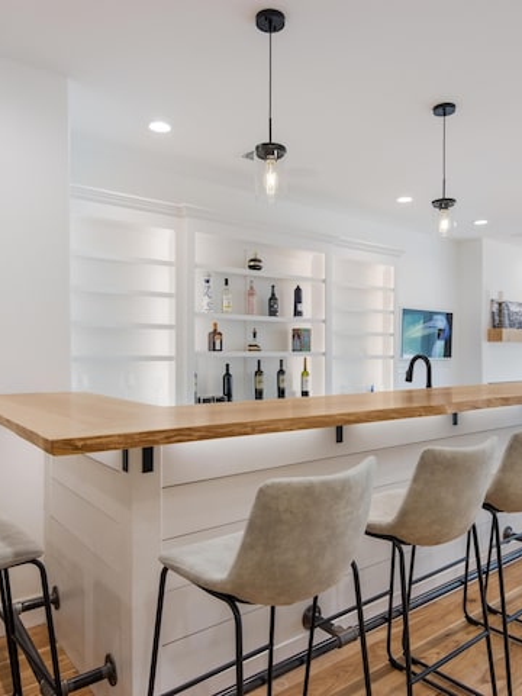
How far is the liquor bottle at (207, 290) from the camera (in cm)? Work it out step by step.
Opposite edges: (207, 274), (207, 312)
Real size: about 30.6 cm
Apparent size = 312 - 274 = 38 px
Focal length: about 540 px
Depth = focal length * real size / apparent size = 540 * 30.6 / 38 = 434.8 cm
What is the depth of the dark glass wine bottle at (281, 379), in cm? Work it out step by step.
Opposite edges: (281, 359), (281, 398)
Real size: about 34.8 cm
Apparent size = 398 - 359 = 39 px
Depth = focal length * real size / apparent size = 540 * 34.8 / 39 = 481.8 cm
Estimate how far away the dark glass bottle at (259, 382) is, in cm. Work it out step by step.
Opposite edges: (258, 360), (258, 400)
Real size: about 34.3 cm
Apparent size = 400 - 360 = 40 px
Depth = focal length * real size / apparent size = 540 * 34.3 / 40 = 463.1 cm
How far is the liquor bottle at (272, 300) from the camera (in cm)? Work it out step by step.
Opposite edges: (273, 284), (273, 316)
Real size: about 28.2 cm
Apparent size = 316 - 284 = 32 px
Depth = focal length * real size / apparent size = 540 * 28.2 / 32 = 475.9 cm
